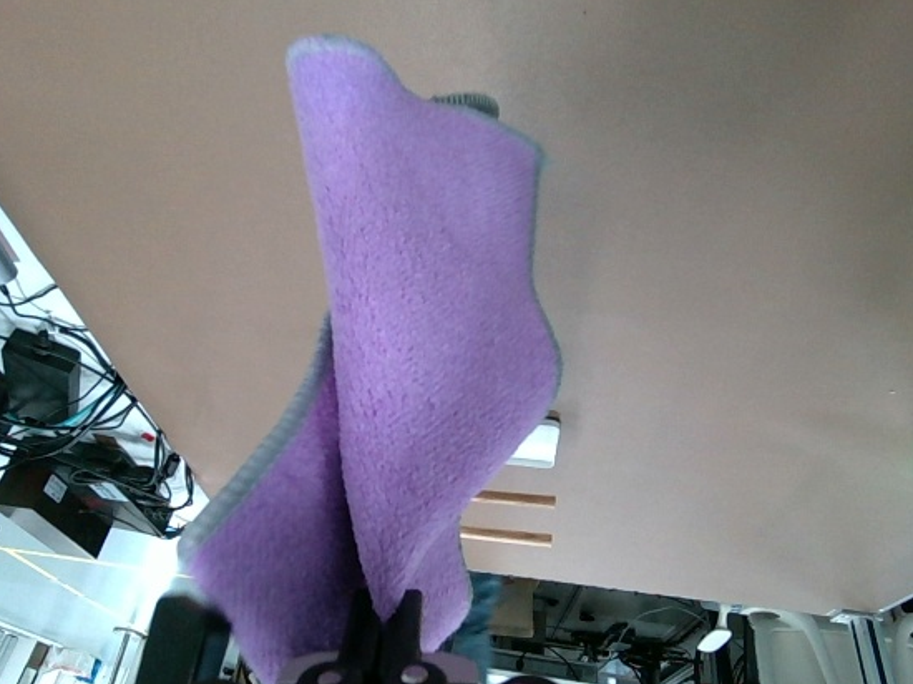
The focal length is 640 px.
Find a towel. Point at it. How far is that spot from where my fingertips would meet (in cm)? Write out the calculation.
Where the fingertips would meet: at (390, 620), depth: about 16.4 cm
Towel: at (434, 374), depth: about 16.3 cm
Forward = object depth - fingertip depth = 16.3 - 16.4 = -0.1 cm
Right of the fingertips: about 1.1 cm
Down from the fingertips: about -6.3 cm
Total distance = sqrt(forward^2 + right^2 + down^2) = sqrt((-0.1)^2 + 1.1^2 + (-6.3)^2) = 6.4 cm
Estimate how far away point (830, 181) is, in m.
0.452
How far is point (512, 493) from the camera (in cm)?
89.0
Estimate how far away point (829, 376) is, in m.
0.608
